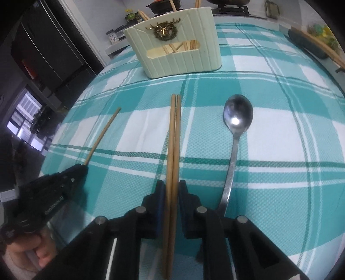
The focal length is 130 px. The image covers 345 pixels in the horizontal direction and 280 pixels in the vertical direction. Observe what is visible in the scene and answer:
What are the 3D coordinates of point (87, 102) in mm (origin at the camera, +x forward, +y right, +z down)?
(320, -245, -139)

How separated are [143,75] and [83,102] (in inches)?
8.83

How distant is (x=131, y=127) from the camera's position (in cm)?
18.9

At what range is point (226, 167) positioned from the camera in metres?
0.12

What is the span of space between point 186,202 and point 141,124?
0.13 m

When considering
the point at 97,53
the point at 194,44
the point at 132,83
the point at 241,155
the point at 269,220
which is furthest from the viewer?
the point at 97,53

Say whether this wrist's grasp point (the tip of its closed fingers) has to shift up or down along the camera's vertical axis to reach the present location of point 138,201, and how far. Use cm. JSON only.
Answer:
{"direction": "down", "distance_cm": 1.9}

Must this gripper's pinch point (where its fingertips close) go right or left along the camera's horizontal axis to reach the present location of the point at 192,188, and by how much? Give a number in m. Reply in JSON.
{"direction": "right", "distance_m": 0.020}

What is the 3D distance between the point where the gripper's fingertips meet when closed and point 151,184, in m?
0.02

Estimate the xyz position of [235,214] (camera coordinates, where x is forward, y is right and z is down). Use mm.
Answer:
(96, 57, 57)

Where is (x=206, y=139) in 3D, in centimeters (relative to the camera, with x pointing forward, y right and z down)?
(14.1, 3.9, -1.0)

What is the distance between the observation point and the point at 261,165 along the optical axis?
0.352 ft

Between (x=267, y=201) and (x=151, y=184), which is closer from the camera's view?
(x=267, y=201)

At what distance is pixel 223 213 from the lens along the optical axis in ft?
0.33

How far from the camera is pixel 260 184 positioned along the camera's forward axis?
0.10 m

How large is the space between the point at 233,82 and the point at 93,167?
0.25 meters

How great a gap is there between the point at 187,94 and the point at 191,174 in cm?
12.3

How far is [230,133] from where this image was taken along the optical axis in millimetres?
136

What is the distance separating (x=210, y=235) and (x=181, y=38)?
9.49 inches

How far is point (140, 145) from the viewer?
16.6cm

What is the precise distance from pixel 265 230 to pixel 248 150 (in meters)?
0.08

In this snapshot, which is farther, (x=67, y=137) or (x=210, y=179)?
(x=67, y=137)

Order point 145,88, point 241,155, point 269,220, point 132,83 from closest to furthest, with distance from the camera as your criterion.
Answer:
point 269,220 < point 241,155 < point 145,88 < point 132,83

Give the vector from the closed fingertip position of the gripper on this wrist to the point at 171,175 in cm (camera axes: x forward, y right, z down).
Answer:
(0.3, 0.0, -1.0)

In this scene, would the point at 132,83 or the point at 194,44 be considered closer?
the point at 194,44

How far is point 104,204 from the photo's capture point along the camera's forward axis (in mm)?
140

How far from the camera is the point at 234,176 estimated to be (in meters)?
0.11
